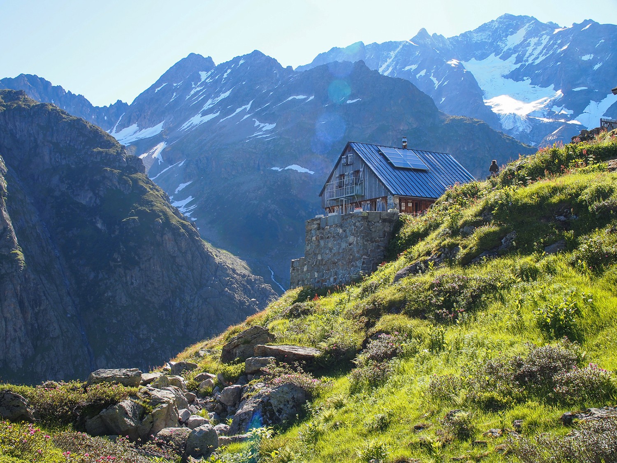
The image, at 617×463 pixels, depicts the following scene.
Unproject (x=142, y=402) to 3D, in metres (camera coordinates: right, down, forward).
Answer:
(-3.64, 3.76, 10.28)

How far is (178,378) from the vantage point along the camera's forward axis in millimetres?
13125

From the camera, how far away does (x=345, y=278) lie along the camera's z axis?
21.6 m

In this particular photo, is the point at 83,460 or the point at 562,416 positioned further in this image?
the point at 83,460

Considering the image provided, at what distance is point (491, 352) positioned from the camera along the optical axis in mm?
8430

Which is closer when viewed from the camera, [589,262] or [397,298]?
[589,262]

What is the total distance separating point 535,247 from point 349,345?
5.37 metres

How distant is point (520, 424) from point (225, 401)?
7.59 m

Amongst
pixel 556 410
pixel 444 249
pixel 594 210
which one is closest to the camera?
pixel 556 410

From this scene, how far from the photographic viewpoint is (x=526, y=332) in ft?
28.7

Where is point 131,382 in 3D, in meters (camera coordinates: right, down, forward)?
(-4.28, 3.66, 11.34)

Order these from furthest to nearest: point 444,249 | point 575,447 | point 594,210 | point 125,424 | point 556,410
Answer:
point 444,249
point 594,210
point 125,424
point 556,410
point 575,447

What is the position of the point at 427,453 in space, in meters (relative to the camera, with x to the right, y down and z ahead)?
(1.72, 3.19, 6.73)

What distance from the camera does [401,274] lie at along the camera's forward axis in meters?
15.6

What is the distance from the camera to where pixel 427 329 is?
36.2 feet

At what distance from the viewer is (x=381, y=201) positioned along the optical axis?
1474 inches

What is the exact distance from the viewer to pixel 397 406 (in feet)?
27.3

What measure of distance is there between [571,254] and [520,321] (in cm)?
259

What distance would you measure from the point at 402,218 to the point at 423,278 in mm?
8316

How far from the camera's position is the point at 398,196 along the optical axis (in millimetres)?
35344

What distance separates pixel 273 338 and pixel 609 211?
386 inches

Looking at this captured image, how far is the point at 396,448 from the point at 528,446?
6.72ft
